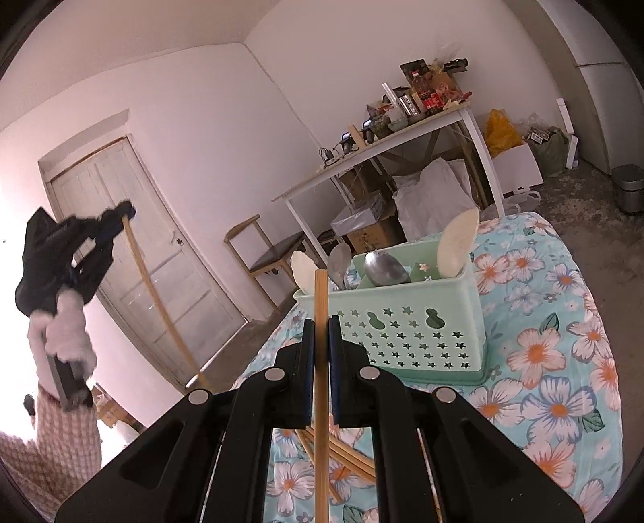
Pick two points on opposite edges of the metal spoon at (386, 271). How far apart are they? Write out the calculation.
Actual size ≈ 2.7 cm
Opposite edges: (383, 252), (389, 285)
Apparent size = sqrt((389 - 383)^2 + (285 - 252)^2) = 34 px
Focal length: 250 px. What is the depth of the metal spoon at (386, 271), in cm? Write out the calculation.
Depth = focal length * actual size / apparent size = 250 * 2.7 / 34 = 19.9 cm
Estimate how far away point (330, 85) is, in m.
1.971
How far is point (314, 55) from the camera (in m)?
1.820
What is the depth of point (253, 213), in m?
1.927
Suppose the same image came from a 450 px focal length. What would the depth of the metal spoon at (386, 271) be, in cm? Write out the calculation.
Depth = focal length * actual size / apparent size = 450 * 2.7 / 34 = 35.7 cm
